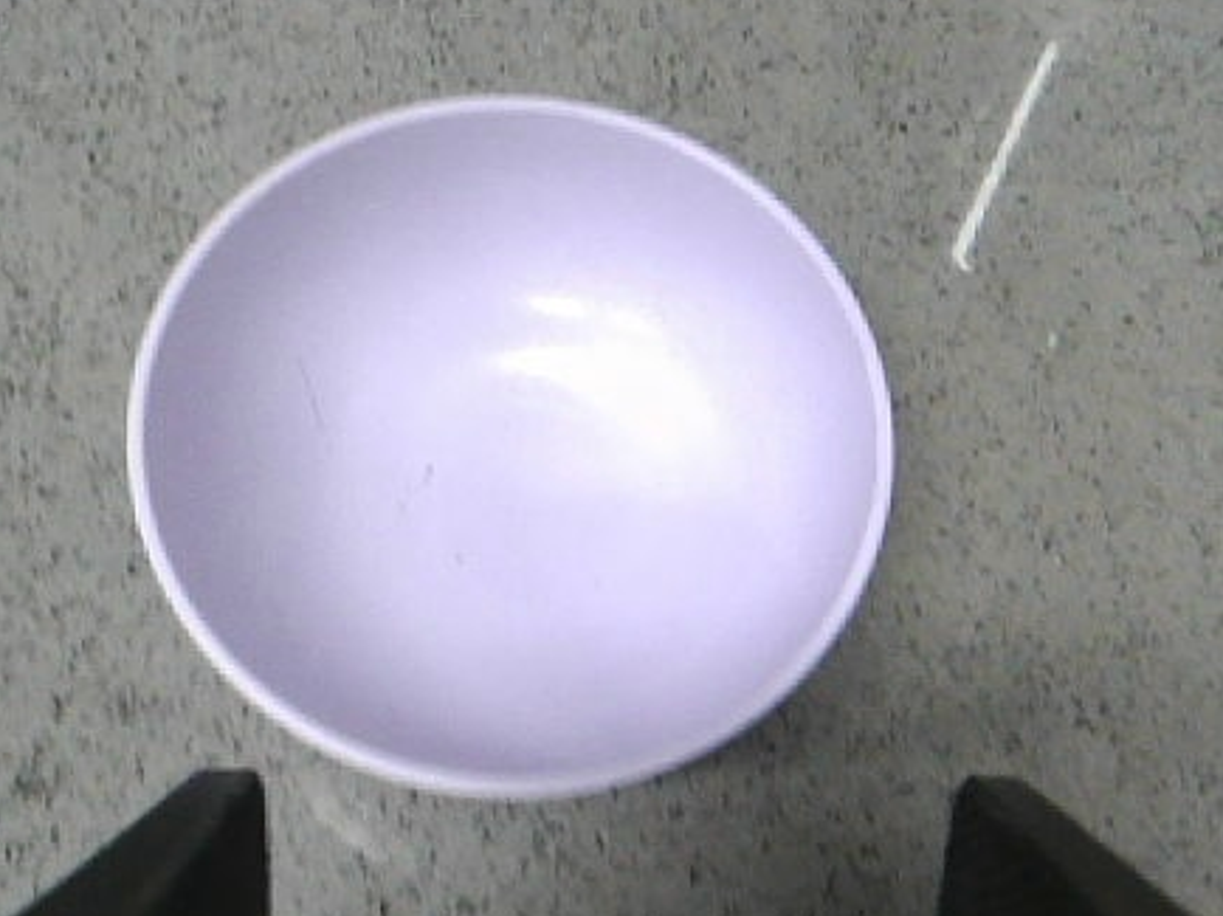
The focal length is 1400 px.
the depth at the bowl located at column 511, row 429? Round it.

29 centimetres.

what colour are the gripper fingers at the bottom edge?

They're black.

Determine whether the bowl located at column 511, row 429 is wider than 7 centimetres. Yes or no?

Yes.

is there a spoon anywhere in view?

no, no spoon

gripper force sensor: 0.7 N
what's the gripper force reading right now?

0.7 N

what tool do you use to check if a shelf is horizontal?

a spirit level

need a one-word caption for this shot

Bowl

